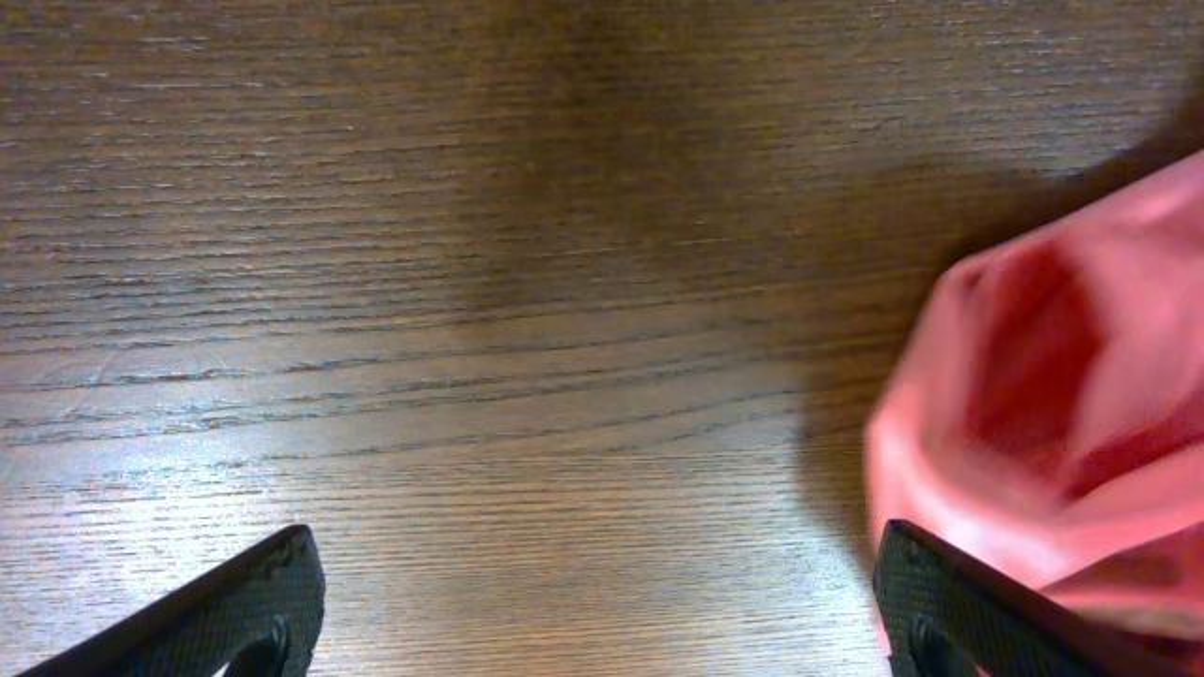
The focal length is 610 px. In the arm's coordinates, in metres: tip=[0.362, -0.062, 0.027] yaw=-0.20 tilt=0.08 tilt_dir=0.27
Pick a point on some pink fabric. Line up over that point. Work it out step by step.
Pink fabric: at (1035, 444)
Going straight down, the gripper lands at: (587, 426)
Gap right in the image ≈ 0.098 m
Gap up in the image ≈ -0.005 m
Image right, in the arm's axes = (cos(yaw), sin(yaw)) = (cos(-0.20), sin(-0.20)) = (0.980, -0.199)
Image up, in the arm's axes = (-sin(yaw), cos(yaw)) = (0.199, 0.980)
Move = gap right * image right + gap up * image up = 0.098 * (0.980, -0.199) + (-0.005) * (0.199, 0.980) = (0.095, -0.024) m
Target = tip + move = (0.362, -0.062) + (0.095, -0.024) = (0.457, -0.086) m
Length of the move = sqrt(0.095^2 + (-0.024)^2) = 0.098 m
Lined up already (within 0.02 m)? 0.098 >= 0.02, so no
